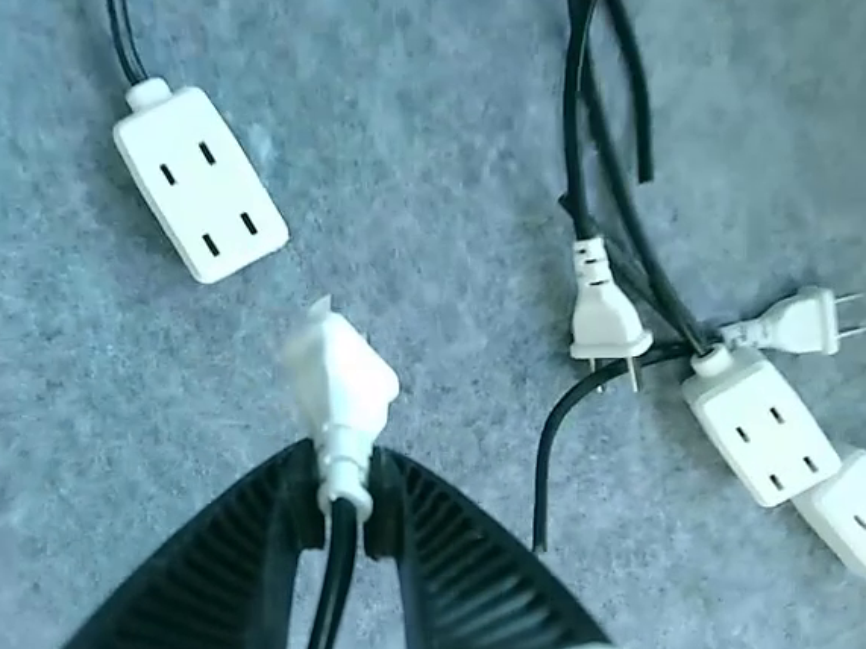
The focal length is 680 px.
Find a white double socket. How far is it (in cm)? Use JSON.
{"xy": [200, 182], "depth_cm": 18.5}
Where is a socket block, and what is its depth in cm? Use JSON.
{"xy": [763, 426], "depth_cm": 22.3}
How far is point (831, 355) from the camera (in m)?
0.253
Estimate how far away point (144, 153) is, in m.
0.182
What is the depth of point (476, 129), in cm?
21.7
